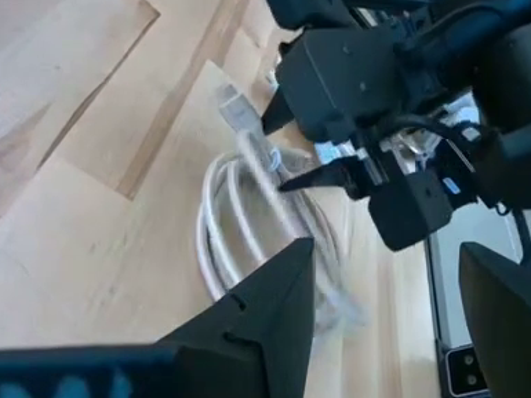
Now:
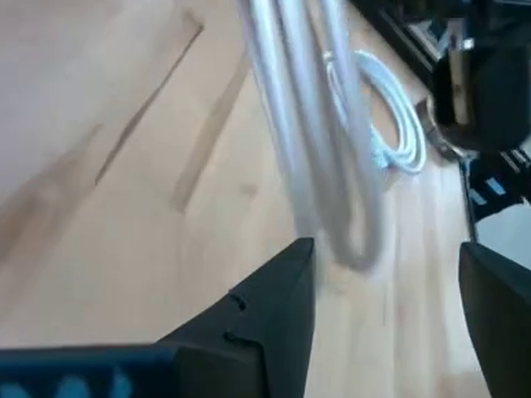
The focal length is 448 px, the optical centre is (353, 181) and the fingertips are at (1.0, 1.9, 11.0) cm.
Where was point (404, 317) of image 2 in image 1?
[356, 310]
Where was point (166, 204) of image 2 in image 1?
[112, 191]
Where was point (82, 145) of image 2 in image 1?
[27, 125]
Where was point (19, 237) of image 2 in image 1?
out of view
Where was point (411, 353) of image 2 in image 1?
[361, 343]
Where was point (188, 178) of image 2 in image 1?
[140, 161]
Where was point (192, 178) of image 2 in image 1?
[144, 162]
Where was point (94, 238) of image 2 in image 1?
[36, 222]
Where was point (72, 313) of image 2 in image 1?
[9, 299]
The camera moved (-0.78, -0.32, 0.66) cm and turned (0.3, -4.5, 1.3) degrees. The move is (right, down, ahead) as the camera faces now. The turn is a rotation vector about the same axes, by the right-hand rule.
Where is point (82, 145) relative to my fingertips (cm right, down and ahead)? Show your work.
Match in image 1: (27, 125)
Lens distortion: small
Without the rotation = (27, 125) rotated by (-0.3, 4.5, -1.3) degrees = (77, 137)
Shift in y = 137 - 145 = -8 px, too small to triangulate
Depth ≈ 21.0 cm
Right of the camera = (x - centre x) · depth / focal length = (82 - 353) · 21.0 / 448 = -12.7 cm
Down from the camera = (y - centre y) · depth / focal length = (145 - 181) · 21.0 / 448 = -1.7 cm
Offset = (right, down, depth) - fingertips = (-12.7, -1.7, 21.0) - (1.0, 1.9, 11.0) = (-13.7, -3.6, 10.0) cm
Is that point where the fingertips would close? no
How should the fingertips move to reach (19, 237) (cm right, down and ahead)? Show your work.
Match in image 1: out of view, so can't triangulate
Depth ≈ 17.4 cm
Right of the camera = (x - centre x) · depth / focal length = (19 - 353) · 17.4 / 448 = -13.0 cm
Down from the camera = (y - centre y) · depth / focal length = (237 - 181) · 17.4 / 448 = 2.2 cm
Offset = (right, down, depth) - fingertips = (-13.0, 2.2, 17.4) - (1.0, 1.9, 11.0) = (-14.0, 0.3, 6.4) cm
Is that point where the fingertips would close? no
